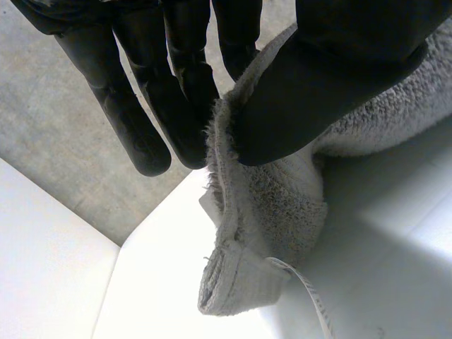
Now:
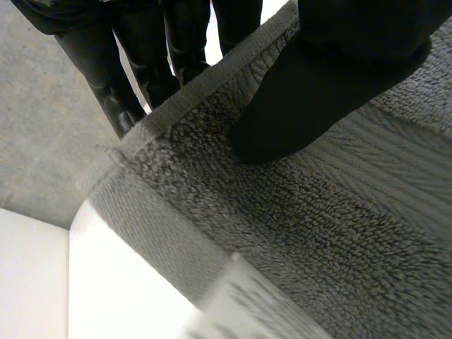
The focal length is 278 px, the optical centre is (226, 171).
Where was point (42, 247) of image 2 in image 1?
[92, 258]
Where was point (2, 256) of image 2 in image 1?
[55, 257]
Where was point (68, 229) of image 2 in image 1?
[120, 246]
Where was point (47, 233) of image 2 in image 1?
[101, 245]
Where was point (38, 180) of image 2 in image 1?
[108, 192]
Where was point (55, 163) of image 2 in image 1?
[126, 179]
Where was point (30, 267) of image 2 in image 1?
[75, 275]
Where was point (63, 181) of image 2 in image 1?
[129, 198]
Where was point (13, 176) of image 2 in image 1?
[89, 183]
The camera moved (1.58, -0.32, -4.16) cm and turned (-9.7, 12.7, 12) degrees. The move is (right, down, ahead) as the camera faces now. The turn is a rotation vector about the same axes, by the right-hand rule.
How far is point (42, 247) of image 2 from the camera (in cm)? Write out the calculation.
Same point in image 1: (92, 258)
Lens distortion: small
With the camera's turn undone = (92, 258) rotated by (9.7, -12.7, -12) degrees = (35, 251)
Shift in x = 35 − 42 = -7 px, too small to triangulate
Depth ≈ 55.6 cm
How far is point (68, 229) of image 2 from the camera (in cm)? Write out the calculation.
Same point in image 1: (120, 246)
Lens distortion: small
With the camera's turn undone = (120, 246) rotated by (9.7, -12.7, -12) degrees = (63, 231)
Shift in x = 63 − 68 = -5 px, too small to triangulate
Depth ≈ 68.3 cm
